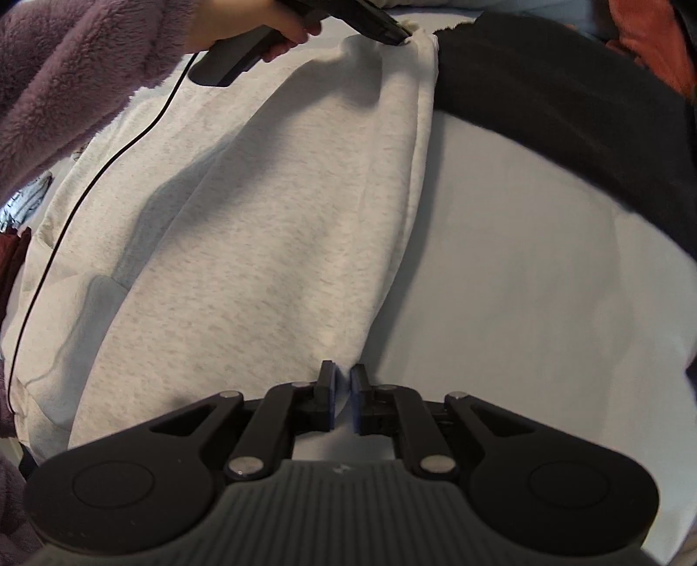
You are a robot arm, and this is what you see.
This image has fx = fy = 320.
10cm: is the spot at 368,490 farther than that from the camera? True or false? False
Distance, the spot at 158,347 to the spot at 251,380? The distance is about 5.4cm.
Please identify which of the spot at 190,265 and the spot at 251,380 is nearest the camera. The nearer one is the spot at 251,380.
